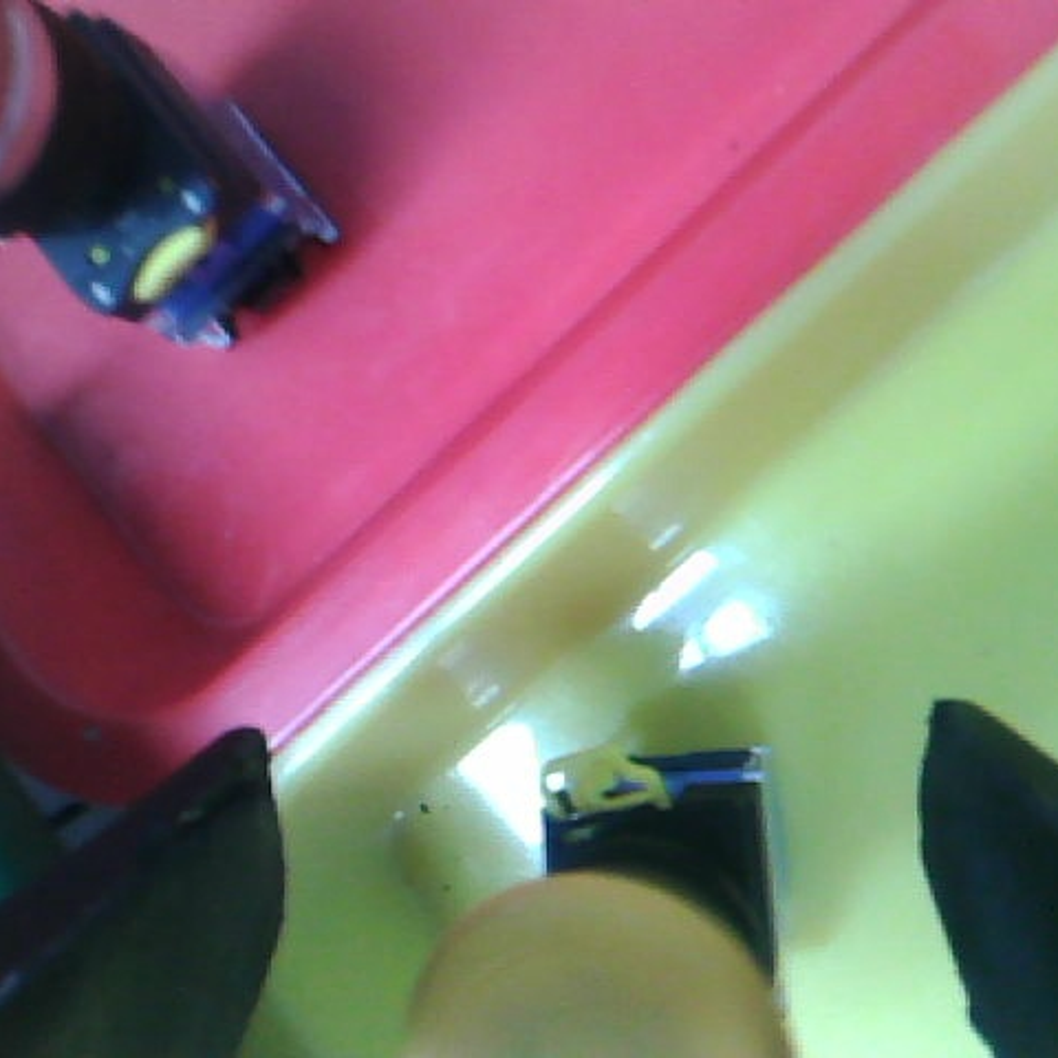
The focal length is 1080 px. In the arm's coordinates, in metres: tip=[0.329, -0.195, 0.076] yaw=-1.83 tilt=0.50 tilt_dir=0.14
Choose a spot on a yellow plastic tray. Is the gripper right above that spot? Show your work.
Yellow plastic tray: at (988, 472)
Going straight down, the gripper lands at: (671, 754)
Error right in the picture ≈ 0.047 m
Error up in the picture ≈ 0.041 m
Picture right, in the arm's axes = (cos(yaw), sin(yaw)) = (cos(-1.83), sin(-1.83)) = (-0.256, -0.967)
Picture up, in the arm's axes = (-sin(yaw), cos(yaw)) = (0.967, -0.256)
Move = error right × picture right + error up × picture up = 0.047 × (-0.256, -0.967) + 0.041 × (0.967, -0.256) = (0.028, -0.056) m
Goal = tip + move = (0.329, -0.195) + (0.028, -0.056) = (0.357, -0.251) m
Distance to move = √(0.028² + (-0.056)²) = 0.063 m
Lined up (within 0.02 m)? 0.063 ≥ 0.02, so no
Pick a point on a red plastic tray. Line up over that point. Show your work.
Red plastic tray: at (162, 541)
Going straight down, the gripper lands at: (671, 754)
Error right in the picture ≈ -0.093 m
Error up in the picture ≈ 0.035 m
Picture right, in the arm's axes = (cos(yaw), sin(yaw)) = (cos(-1.83), sin(-1.83)) = (-0.256, -0.967)
Picture up, in the arm's axes = (-sin(yaw), cos(yaw)) = (0.967, -0.256)
Move = error right × picture right + error up × picture up = -0.093 × (-0.256, -0.967) + 0.035 × (0.967, -0.256) = (0.058, 0.081) m
Goal = tip + move = (0.329, -0.195) + (0.058, 0.081) = (0.387, -0.114) m
Distance to move = √(0.058² + 0.081²) = 0.100 m
Already lined up (within 0.02 m)? 0.100 ≥ 0.02, so no
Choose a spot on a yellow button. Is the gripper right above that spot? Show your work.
Yellow button: at (186, 247)
Going straight down, the gripper lands at: (671, 754)
Error right in the picture ≈ -0.063 m
Error up in the picture ≈ 0.072 m
Picture right, in the arm's axes = (cos(yaw), sin(yaw)) = (cos(-1.83), sin(-1.83)) = (-0.256, -0.967)
Picture up, in the arm's axes = (-sin(yaw), cos(yaw)) = (0.967, -0.256)
Move = error right × picture right + error up × picture up = -0.063 × (-0.256, -0.967) + 0.072 × (0.967, -0.256) = (0.086, 0.042) m
Goal = tip + move = (0.329, -0.195) + (0.086, 0.042) = (0.415, -0.153) m
Distance to move = √(0.086² + 0.042²) = 0.096 m
Lined up (within 0.02 m)? 0.096 ≥ 0.02, so no
